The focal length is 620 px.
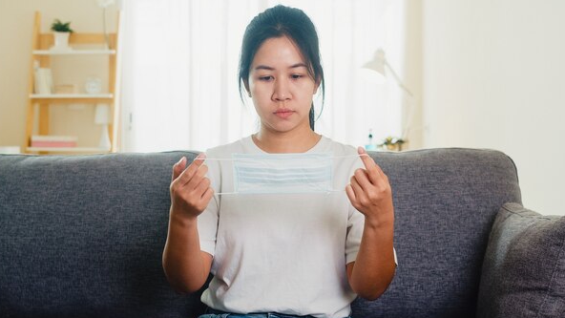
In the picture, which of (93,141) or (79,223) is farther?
(93,141)

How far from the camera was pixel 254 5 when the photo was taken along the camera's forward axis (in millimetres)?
4730

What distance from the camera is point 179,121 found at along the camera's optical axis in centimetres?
475

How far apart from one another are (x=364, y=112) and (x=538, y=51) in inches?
98.4

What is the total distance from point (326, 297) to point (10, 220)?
0.78 metres

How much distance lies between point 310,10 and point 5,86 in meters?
2.56

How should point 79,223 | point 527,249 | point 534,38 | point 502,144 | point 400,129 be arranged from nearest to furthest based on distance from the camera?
point 527,249 < point 79,223 < point 534,38 < point 502,144 < point 400,129

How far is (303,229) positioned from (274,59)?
342mm

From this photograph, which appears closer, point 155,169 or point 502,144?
point 155,169

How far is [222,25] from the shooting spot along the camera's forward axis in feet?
15.5

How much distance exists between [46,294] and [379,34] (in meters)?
3.67

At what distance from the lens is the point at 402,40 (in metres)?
4.54

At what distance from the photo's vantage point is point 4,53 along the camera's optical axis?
504cm

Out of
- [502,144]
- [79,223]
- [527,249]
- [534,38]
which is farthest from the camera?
[502,144]

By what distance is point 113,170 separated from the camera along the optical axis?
57.9 inches

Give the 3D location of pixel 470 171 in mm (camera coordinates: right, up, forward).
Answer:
(428, -28, 1403)

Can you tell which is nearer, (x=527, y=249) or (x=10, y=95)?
(x=527, y=249)

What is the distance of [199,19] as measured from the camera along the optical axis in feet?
15.6

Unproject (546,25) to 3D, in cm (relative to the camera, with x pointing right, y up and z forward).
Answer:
(88, 45, 205)

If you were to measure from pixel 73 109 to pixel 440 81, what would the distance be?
2.93m

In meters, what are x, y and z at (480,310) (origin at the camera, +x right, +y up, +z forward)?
(0.40, -0.31, 1.24)

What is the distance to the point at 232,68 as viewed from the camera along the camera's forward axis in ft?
15.6

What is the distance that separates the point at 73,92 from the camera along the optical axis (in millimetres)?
4802
